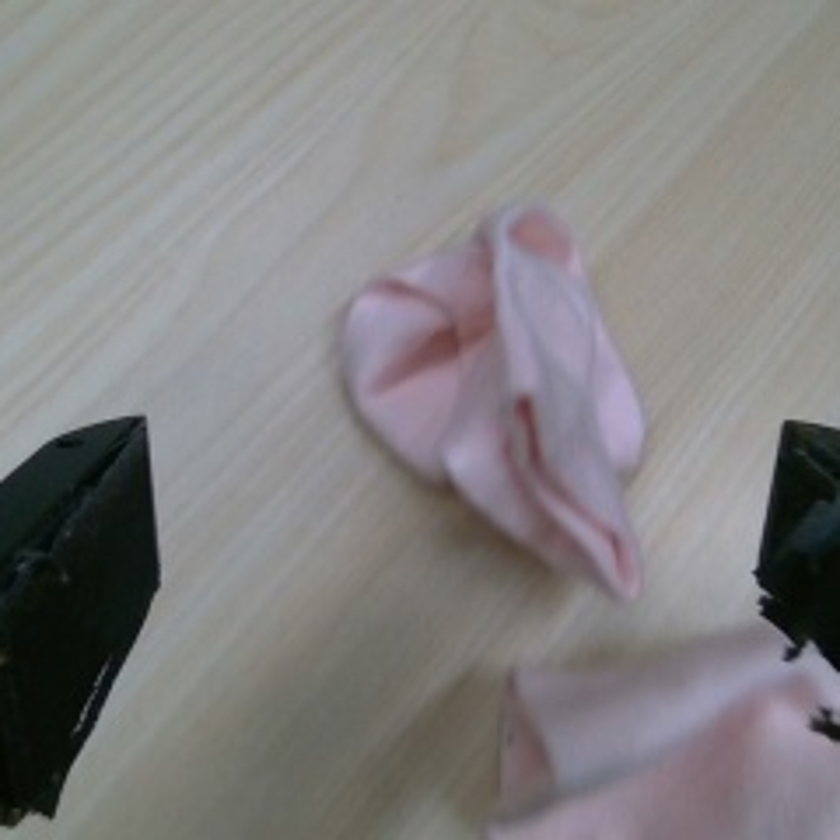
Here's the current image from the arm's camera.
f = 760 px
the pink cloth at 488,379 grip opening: 61 mm
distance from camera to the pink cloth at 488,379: 183 mm
